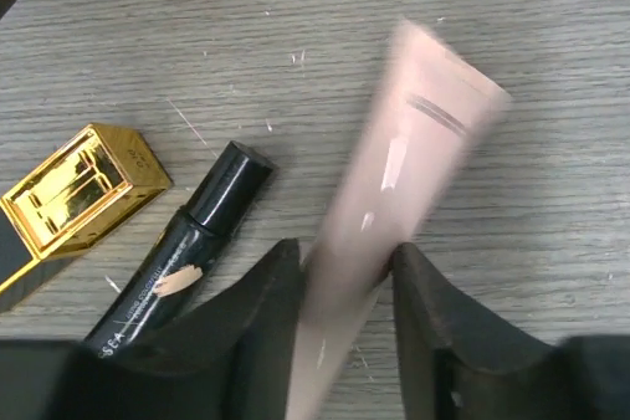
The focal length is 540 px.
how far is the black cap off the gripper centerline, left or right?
37 mm to the left.
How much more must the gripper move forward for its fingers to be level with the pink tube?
25 mm.
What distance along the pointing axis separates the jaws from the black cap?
13 mm.
